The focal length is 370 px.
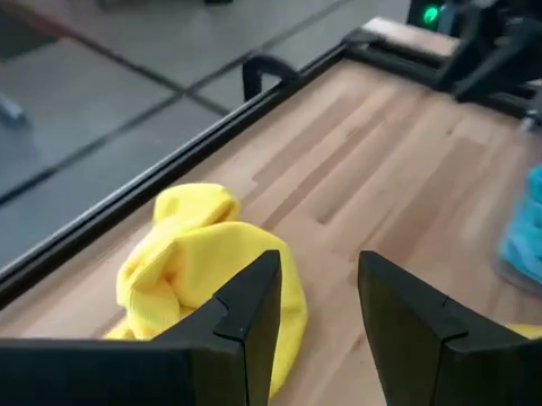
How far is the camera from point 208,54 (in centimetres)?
252.9

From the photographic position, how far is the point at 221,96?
2.157 meters

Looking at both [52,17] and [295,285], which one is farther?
[52,17]

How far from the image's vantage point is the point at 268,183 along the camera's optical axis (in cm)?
44.5

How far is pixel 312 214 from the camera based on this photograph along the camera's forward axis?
40.9 centimetres

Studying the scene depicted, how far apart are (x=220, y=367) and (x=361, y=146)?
466mm

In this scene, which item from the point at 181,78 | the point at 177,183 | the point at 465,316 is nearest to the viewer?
the point at 465,316

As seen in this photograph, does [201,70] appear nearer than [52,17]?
Yes

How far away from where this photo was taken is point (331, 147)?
485mm

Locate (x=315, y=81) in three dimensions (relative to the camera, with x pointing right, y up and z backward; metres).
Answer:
(0.073, 0.198, -0.594)

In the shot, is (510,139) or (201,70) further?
(201,70)

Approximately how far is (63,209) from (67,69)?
1296 millimetres

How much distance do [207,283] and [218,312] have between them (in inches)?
9.93

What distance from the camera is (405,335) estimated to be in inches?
2.77

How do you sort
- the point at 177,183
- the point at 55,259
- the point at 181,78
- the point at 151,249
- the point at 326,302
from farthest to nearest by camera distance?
the point at 181,78 → the point at 177,183 → the point at 55,259 → the point at 326,302 → the point at 151,249

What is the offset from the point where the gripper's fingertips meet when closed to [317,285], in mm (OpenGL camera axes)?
(29, -60, -241)

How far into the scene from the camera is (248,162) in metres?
0.469

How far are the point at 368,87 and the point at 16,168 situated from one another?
1845mm

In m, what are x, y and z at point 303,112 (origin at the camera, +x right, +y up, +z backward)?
(0.048, 0.134, -0.539)

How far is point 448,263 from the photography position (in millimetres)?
358

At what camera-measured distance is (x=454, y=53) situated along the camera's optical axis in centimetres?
32.8

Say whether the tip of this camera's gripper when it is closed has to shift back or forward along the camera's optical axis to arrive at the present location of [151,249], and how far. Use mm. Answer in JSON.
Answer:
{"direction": "forward", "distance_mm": 192}

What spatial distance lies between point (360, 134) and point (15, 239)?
155.4 centimetres

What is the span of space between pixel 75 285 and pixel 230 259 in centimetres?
16.3

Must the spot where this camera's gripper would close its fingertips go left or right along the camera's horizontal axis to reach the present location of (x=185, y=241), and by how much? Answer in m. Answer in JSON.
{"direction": "left", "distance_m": 0.085}

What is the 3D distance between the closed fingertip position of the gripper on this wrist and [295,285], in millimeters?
221

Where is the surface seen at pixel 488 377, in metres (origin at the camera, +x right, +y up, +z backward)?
(0.029, -0.023, -0.046)
